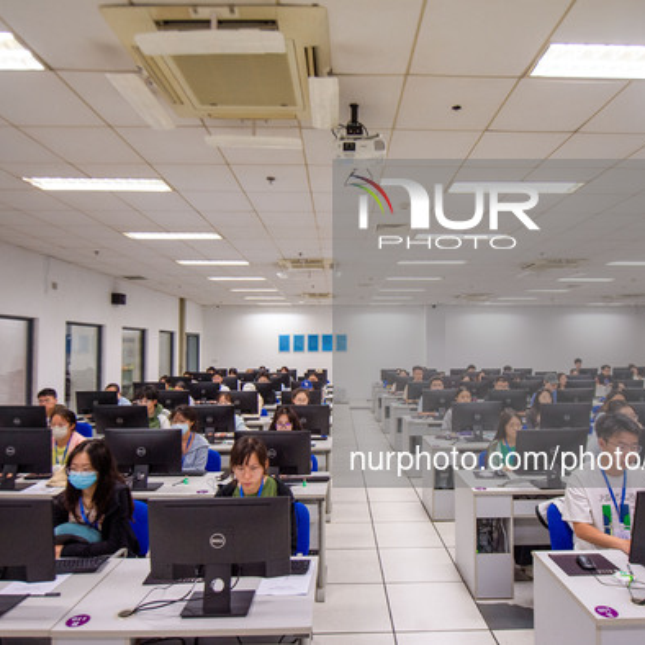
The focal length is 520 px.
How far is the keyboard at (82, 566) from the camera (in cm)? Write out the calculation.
Opposite edges: (55, 566), (106, 564)
True size ≈ 23.8 cm
Size in the image = √((106 - 55)² + (566 - 564)²) = 51 px
Depth = focal length × true size / size in the image = 520 × 23.8 / 51 = 242.7 cm
